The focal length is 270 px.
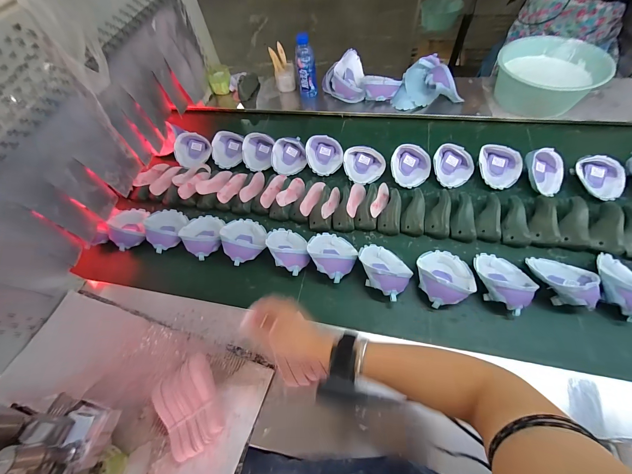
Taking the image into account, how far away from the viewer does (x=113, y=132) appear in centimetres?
73.5

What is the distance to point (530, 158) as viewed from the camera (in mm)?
762

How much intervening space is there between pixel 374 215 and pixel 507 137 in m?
0.59

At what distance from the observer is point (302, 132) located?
102.3 cm

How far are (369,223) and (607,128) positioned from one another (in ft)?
2.76

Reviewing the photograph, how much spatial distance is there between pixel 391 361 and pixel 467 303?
1.178ft

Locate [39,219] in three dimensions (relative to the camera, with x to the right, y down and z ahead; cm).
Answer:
(-62.4, -3.9, 60.3)

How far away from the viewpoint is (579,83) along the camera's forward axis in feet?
2.85

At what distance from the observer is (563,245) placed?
2.204ft

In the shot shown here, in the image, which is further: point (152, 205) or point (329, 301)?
point (152, 205)

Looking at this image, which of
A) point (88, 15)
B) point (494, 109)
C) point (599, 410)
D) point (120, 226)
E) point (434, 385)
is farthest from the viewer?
point (494, 109)

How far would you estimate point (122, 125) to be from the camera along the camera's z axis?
0.76 metres

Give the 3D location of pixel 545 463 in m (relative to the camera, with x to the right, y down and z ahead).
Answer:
(0.174, 0.172, 0.203)

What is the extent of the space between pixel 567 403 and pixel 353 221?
0.61m

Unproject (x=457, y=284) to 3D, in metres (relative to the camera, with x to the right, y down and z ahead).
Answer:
(0.330, 0.110, 0.623)

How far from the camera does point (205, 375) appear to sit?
1.733 ft

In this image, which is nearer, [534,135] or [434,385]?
[434,385]

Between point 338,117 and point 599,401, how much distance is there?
3.462 feet

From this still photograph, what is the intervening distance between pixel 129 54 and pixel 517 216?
3.858ft

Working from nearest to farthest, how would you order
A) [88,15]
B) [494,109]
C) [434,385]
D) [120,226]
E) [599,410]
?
[434,385] → [599,410] → [88,15] → [120,226] → [494,109]

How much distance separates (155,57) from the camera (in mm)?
864

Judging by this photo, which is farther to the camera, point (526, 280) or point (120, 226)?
point (120, 226)

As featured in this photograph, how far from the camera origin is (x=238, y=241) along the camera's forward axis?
0.71 m
